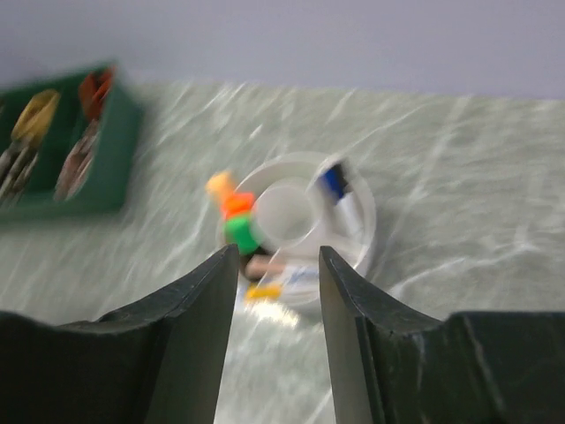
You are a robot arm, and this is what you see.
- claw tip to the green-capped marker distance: 18.4 cm
